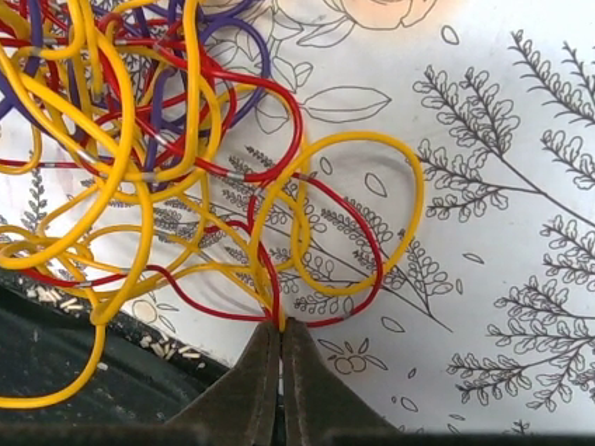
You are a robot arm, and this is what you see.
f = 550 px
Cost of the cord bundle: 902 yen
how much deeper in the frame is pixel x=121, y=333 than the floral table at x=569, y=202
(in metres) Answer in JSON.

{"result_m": 0.066}

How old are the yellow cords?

Can't tell from the photo.

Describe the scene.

A tangle of yellow, red and purple cords lies on a white surface printed with dark outlines of leaves and branches. A dark gripper at the bottom edge is at the cords, and a dark area with small pale bits scattered by it is at the lower left.

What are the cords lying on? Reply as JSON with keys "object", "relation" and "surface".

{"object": "cords", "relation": "on", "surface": "white surface with leaf drawings"}

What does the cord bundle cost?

The cord bundle costs 902 yen.

